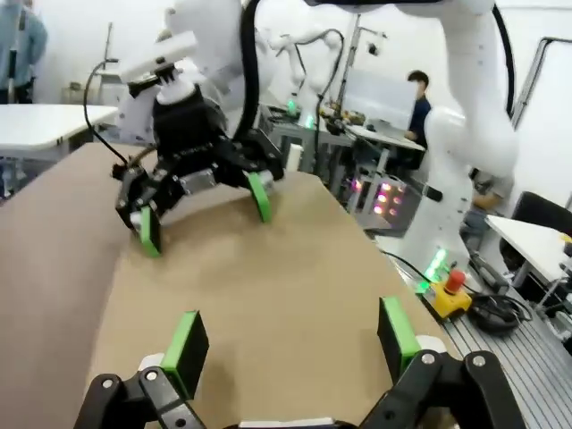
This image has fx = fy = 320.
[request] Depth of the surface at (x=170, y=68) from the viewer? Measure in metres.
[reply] From where the picture was taken, the surface at (x=170, y=68) is about 0.271 metres away.
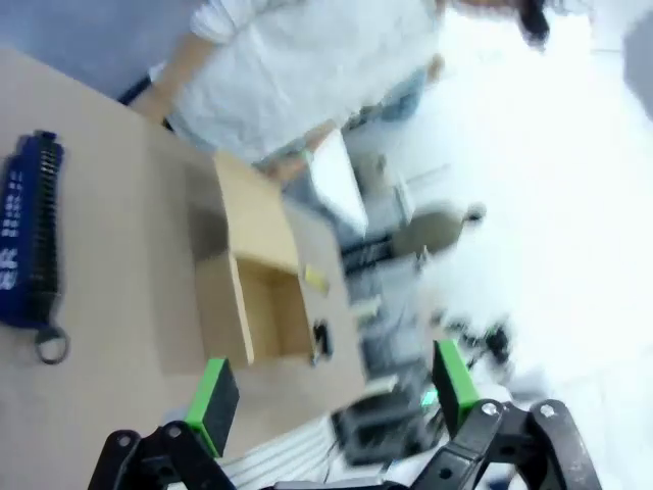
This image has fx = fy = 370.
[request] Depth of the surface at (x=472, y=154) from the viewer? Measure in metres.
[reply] From where the picture was taken, the surface at (x=472, y=154) is about 4.191 metres away.
